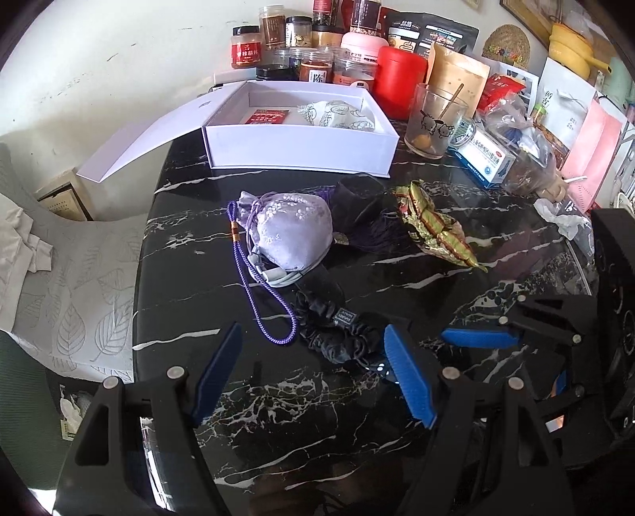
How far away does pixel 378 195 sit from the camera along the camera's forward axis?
0.199 m

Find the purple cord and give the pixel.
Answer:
[254,278]

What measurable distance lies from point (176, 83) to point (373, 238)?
615 mm

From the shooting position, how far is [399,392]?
147 mm

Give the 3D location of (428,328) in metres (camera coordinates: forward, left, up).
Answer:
(0.178, -0.093, -0.060)

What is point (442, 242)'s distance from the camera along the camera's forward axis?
179 mm

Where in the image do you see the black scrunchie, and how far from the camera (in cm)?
(341,334), 15.1 cm

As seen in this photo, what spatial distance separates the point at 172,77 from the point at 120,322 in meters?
0.605

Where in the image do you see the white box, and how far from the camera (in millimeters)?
(302,147), 261 millimeters

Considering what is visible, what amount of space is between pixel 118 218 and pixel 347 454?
911mm

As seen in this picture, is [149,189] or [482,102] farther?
[149,189]

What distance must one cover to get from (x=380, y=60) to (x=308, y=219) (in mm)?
427

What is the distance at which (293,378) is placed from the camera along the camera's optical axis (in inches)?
5.91

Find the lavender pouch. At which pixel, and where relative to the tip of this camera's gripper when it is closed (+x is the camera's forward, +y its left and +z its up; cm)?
(294, 230), offset (4.4, 1.4, 5.3)

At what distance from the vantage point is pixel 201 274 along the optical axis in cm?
19.1

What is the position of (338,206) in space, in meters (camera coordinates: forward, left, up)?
(0.206, -0.021, 0.042)

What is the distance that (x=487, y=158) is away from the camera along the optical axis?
307 millimetres

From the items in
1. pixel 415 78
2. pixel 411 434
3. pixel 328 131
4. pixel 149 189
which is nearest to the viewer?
pixel 411 434

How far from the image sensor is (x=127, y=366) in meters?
0.364

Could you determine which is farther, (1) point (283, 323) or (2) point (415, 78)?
(2) point (415, 78)

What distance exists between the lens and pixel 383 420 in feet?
0.442
